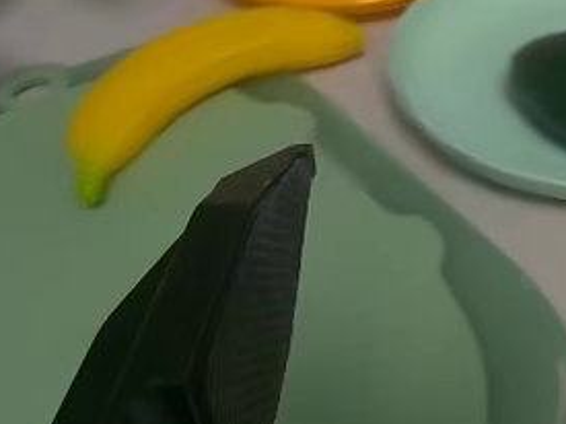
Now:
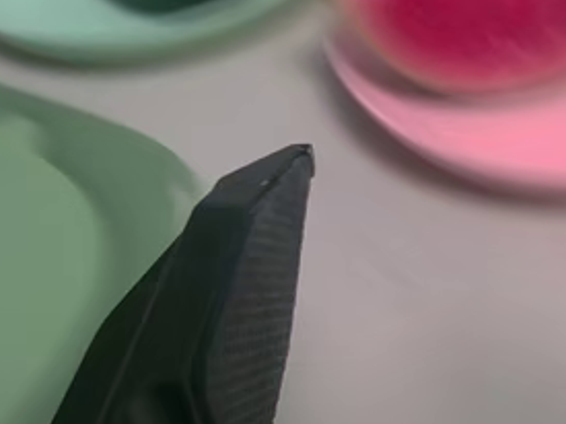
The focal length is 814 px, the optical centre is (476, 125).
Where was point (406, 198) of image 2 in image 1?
out of view
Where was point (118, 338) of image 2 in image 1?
on the gripper
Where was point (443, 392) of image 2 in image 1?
out of view
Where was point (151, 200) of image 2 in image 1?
[538, 368]
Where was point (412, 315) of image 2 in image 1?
out of view
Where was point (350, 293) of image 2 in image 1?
out of view
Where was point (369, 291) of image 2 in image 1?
out of view
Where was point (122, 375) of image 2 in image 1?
on the gripper
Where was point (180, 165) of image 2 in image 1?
out of view
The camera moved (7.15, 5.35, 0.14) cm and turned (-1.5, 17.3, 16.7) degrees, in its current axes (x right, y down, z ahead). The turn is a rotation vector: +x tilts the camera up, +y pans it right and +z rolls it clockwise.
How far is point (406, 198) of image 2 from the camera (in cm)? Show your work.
Same point in image 1: out of view, so can't triangulate
Estimated depth ≈ 27.7 cm
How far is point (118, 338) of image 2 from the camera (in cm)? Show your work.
Same point in image 1: it moves with the camera, so can't triangulate
Estimated depth ≈ 8.4 cm
